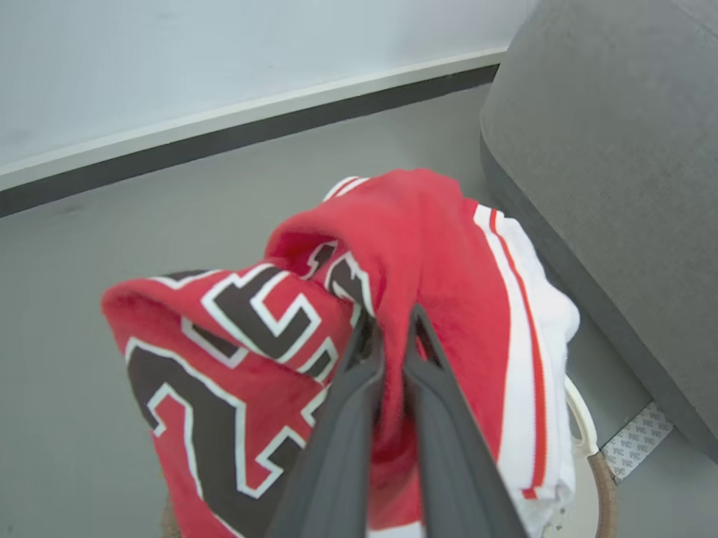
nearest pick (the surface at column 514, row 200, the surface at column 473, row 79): the surface at column 514, row 200
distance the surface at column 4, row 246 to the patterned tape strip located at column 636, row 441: 84.7 cm
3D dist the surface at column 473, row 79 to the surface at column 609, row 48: 42.3 cm
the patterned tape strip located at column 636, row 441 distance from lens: 41.7 cm
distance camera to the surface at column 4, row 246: 48.5 cm
